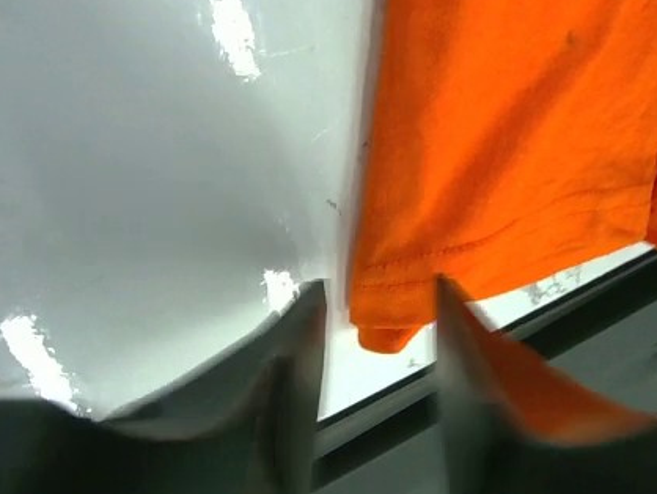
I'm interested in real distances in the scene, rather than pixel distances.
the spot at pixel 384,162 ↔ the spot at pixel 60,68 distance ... 6.9 cm
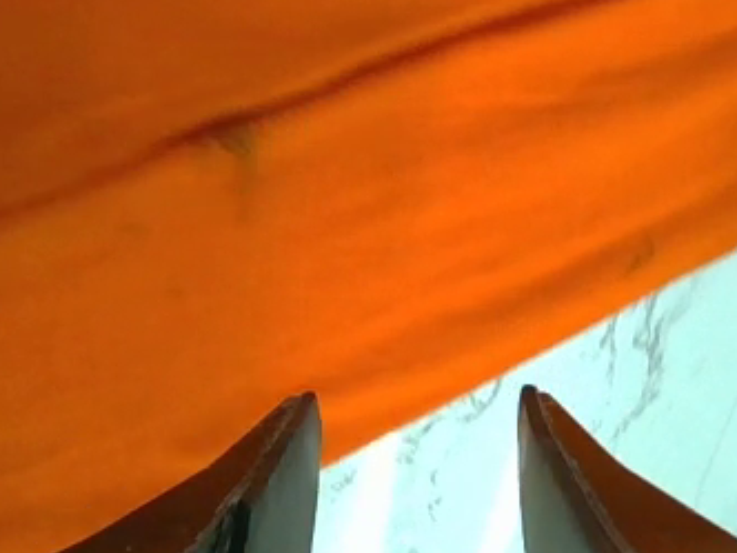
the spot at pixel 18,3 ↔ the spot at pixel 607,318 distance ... 18.8 cm
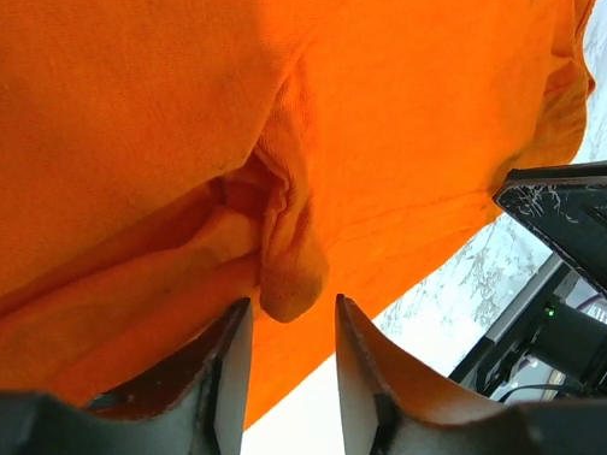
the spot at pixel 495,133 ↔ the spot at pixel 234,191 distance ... 13.5 cm
